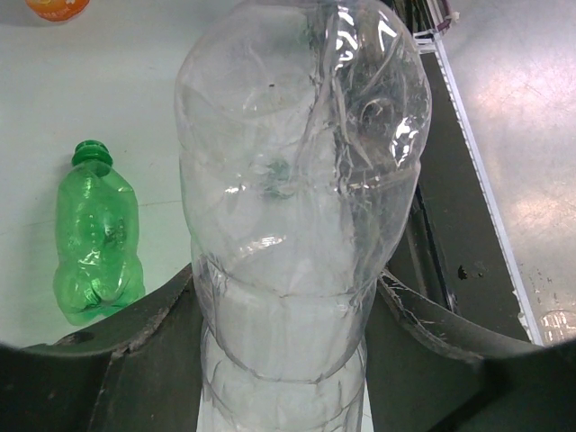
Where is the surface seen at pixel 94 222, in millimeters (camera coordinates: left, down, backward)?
(142, 5, -284)

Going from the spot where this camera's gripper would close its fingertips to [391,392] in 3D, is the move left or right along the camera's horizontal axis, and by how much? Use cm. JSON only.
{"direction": "right", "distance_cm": 2.6}

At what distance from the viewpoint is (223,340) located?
92mm

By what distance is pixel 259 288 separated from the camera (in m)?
0.082

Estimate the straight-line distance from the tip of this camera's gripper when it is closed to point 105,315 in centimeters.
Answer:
18.8

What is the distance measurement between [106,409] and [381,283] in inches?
2.93

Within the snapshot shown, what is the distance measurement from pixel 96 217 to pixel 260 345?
0.795 ft

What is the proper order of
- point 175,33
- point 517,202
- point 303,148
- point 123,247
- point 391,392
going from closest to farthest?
point 303,148 → point 391,392 → point 123,247 → point 517,202 → point 175,33

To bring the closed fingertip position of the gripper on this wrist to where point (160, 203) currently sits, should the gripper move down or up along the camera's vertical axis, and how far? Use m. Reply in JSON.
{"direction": "up", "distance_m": 0.029}

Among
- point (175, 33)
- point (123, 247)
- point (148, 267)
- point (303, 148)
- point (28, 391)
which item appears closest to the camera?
point (28, 391)

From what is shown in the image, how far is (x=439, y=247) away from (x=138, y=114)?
30.7 cm

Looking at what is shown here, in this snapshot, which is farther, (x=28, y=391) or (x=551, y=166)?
(x=551, y=166)

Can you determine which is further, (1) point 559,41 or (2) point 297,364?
(1) point 559,41

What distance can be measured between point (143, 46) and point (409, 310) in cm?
41.7

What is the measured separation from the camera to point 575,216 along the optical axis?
1.133 ft

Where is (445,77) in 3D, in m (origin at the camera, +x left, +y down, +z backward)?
(-0.163, -0.143, -0.397)

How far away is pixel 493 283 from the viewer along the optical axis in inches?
12.60

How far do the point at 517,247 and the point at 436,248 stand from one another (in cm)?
7.5

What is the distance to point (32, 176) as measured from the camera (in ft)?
1.157

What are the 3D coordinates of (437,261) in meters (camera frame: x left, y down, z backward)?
(-0.128, 0.039, -0.326)

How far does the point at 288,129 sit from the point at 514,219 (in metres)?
0.338

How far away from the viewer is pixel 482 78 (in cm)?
40.1

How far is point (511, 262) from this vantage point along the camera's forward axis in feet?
1.077

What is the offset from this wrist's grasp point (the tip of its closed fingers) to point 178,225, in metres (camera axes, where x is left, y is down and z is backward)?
(0.095, -0.010, -0.189)

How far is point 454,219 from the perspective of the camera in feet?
1.114

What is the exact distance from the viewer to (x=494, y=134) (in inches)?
14.78

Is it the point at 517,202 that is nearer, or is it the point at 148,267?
the point at 148,267
